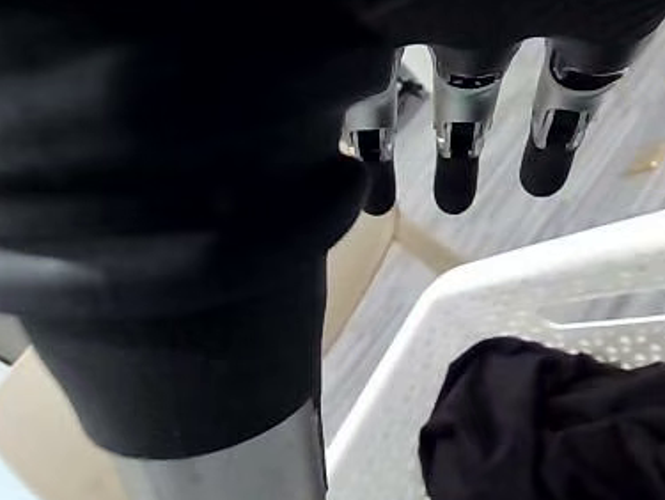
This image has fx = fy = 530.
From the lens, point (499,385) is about thirty centimetres away.
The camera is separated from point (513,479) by twenty-five centimetres.
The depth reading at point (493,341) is thirty-three centimetres.
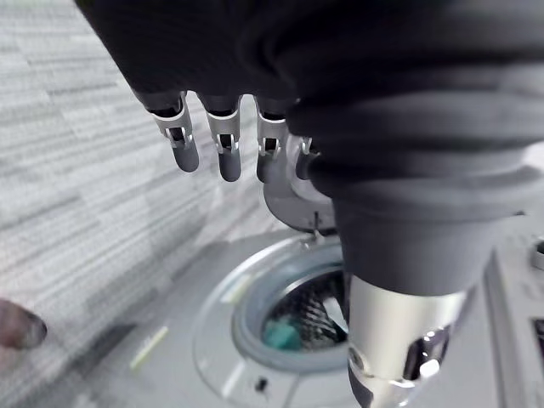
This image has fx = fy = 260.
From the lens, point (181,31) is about six centimetres away.
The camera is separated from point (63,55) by fifty-nine centimetres.
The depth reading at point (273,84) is six centimetres.
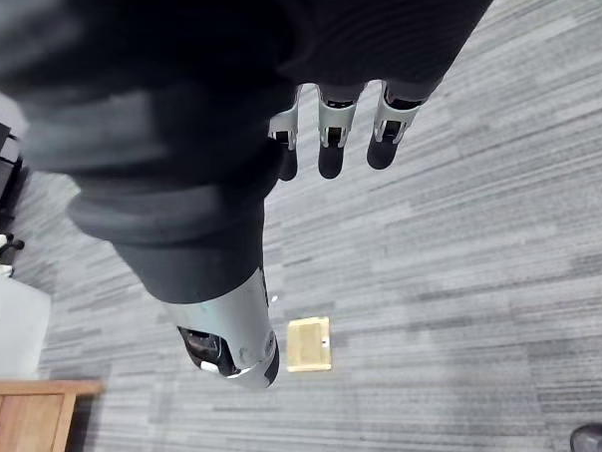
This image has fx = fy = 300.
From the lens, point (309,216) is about eighty-seven centimetres away.
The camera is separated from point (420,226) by sixty-nine centimetres.
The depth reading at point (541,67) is sixty-eight centimetres.
